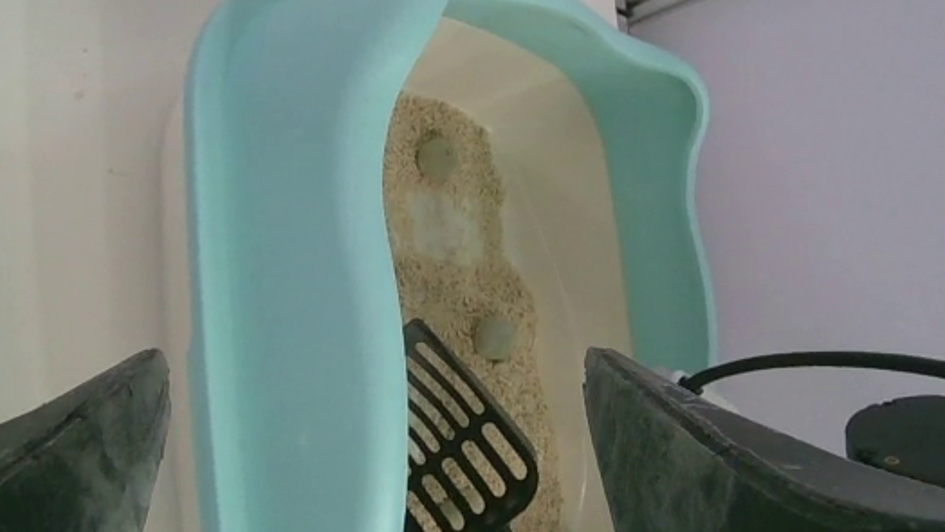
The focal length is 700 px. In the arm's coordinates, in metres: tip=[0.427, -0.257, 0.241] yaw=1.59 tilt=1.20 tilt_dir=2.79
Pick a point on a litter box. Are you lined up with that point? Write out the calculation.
Litter box: at (282, 289)
Spot straight below the gripper: (41, 392)
Gap right in the picture ≈ 0.047 m
Gap up in the picture ≈ 0.036 m
Picture right, in the arm's axes = (cos(yaw), sin(yaw)) = (cos(1.59), sin(1.59)) = (-0.019, 1.000)
Picture up, in the arm's axes = (-sin(yaw), cos(yaw)) = (-1.000, -0.019)
Move = gap right × picture right + gap up × picture up = 0.047 × (-0.019, 1.000) + 0.036 × (-1.000, -0.019) = (-0.037, 0.046) m
Goal = tip + move = (0.427, -0.257) + (-0.037, 0.046) = (0.390, -0.211) m
Length of the move = √((-0.037)² + 0.046²) = 0.059 m
Lined up (within 0.02 m)? 0.059 ≥ 0.02, so no
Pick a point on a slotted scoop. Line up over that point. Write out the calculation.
Slotted scoop: at (466, 514)
Spot straight below the gripper: (41, 392)
Gap right in the picture ≈ 0.183 m
Gap up in the picture ≈ -0.063 m
Picture right, in the arm's axes = (cos(yaw), sin(yaw)) = (cos(1.59), sin(1.59)) = (-0.019, 1.000)
Picture up, in the arm's axes = (-sin(yaw), cos(yaw)) = (-1.000, -0.019)
Move = gap right × picture right + gap up × picture up = 0.183 × (-0.019, 1.000) + (-0.063) × (-1.000, -0.019) = (0.060, 0.184) m
Goal = tip + move = (0.427, -0.257) + (0.060, 0.184) = (0.487, -0.073) m
Length of the move = √(0.060² + 0.184²) = 0.194 m
Lined up before the move (within 0.02 m)? 0.194 ≥ 0.02, so no
